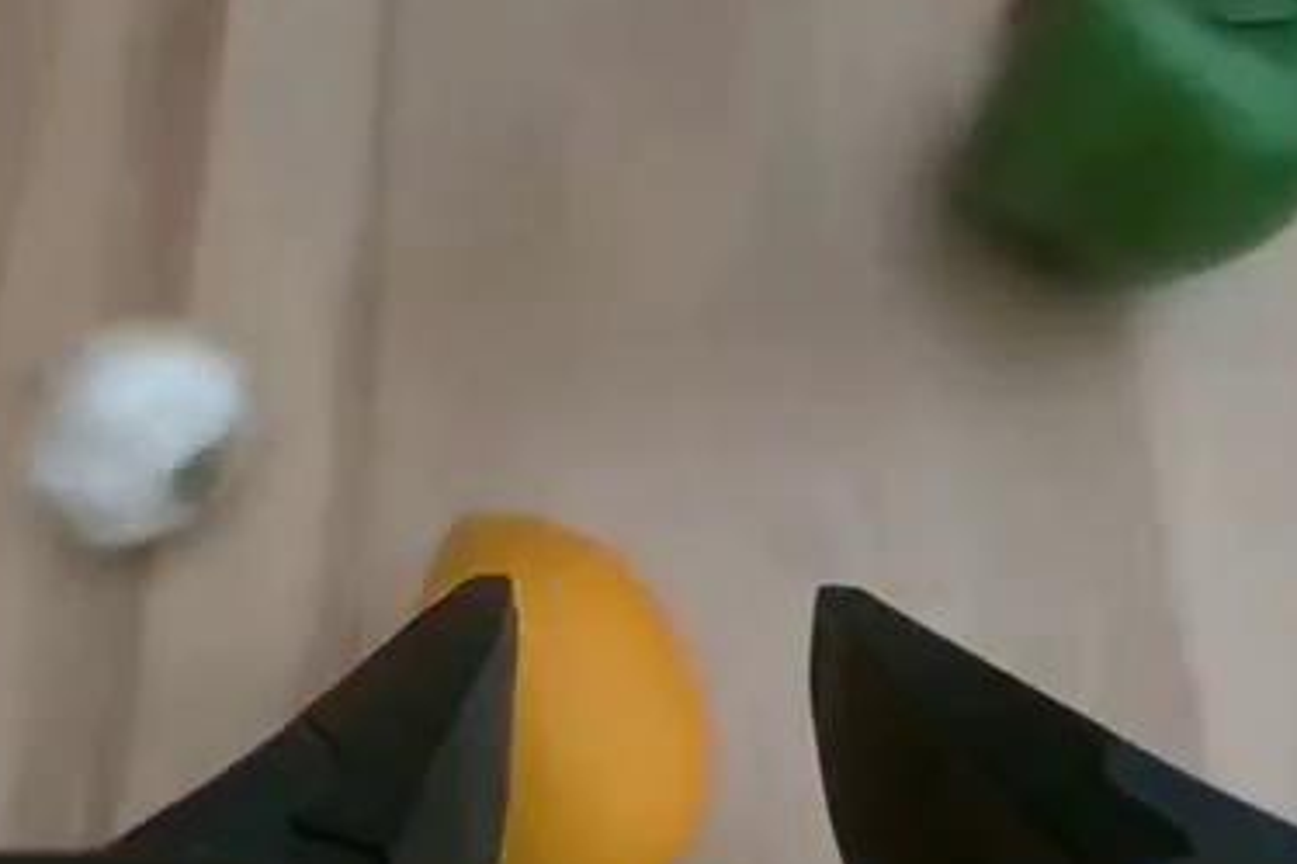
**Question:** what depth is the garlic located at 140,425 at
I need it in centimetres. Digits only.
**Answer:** 22.5

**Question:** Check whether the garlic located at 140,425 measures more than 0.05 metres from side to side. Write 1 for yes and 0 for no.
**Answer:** 0

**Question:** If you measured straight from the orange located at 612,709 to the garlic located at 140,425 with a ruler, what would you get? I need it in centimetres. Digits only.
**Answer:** 10.9

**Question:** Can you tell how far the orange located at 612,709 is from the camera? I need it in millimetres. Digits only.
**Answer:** 197

